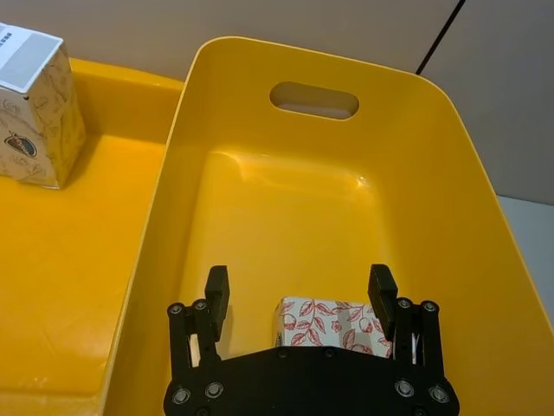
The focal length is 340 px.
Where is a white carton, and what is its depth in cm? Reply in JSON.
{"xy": [41, 120], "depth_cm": 22.4}
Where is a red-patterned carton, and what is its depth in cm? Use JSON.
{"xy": [306, 321], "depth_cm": 23.3}
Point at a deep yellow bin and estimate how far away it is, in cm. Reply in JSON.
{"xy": [297, 199], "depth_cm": 32.9}
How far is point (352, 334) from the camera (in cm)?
23.4
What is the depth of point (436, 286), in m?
0.25
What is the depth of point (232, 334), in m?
0.25
